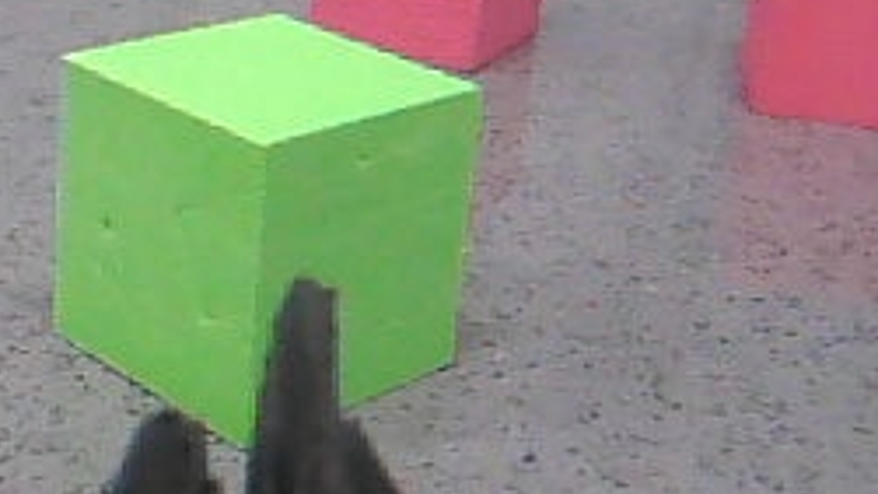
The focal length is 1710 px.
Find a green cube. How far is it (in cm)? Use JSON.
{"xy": [267, 222], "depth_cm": 30.6}
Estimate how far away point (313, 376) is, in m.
0.118
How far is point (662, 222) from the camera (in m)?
0.441
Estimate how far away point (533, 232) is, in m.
0.431
